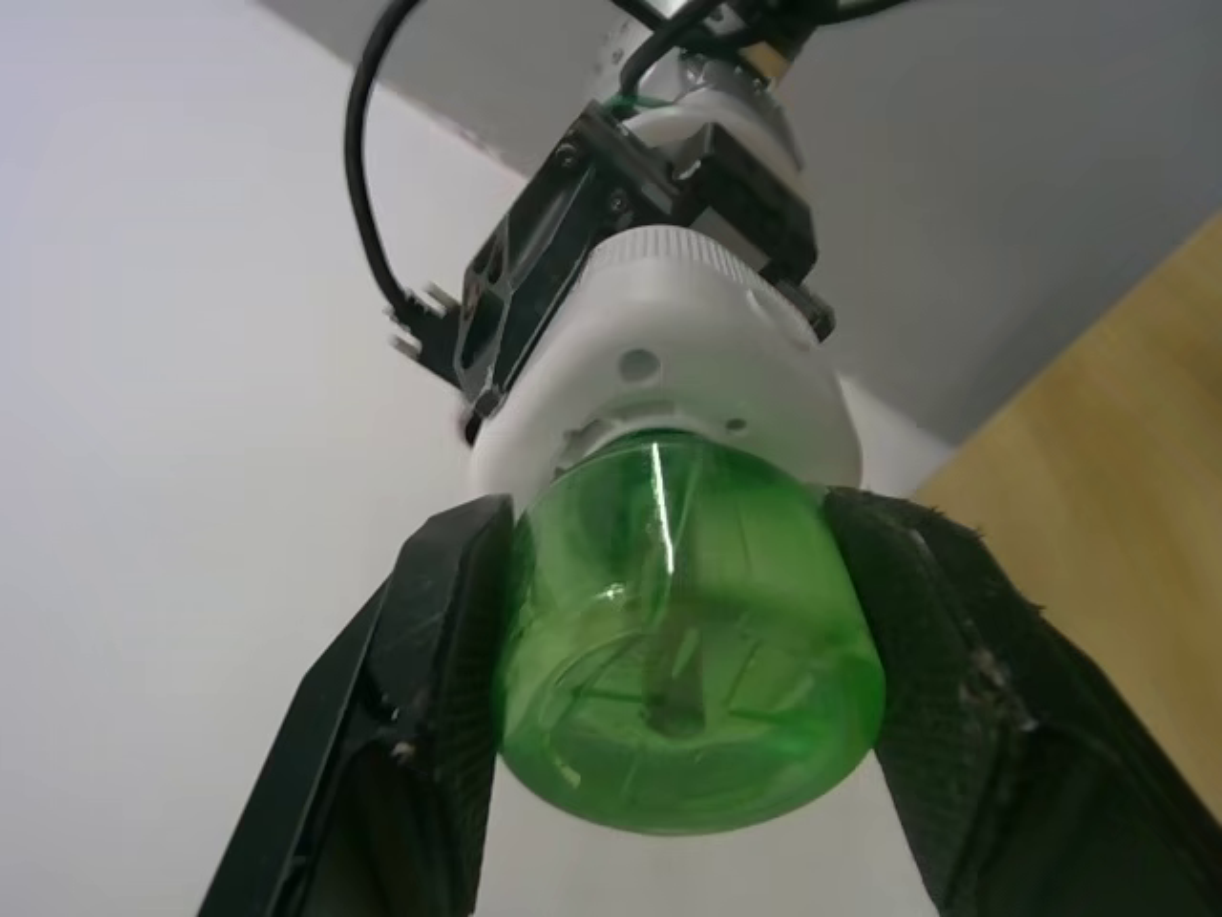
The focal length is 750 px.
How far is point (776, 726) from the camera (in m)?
0.08
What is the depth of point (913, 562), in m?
0.07
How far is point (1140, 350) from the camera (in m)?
0.42
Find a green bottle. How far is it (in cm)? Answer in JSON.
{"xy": [686, 640], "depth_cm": 7.4}
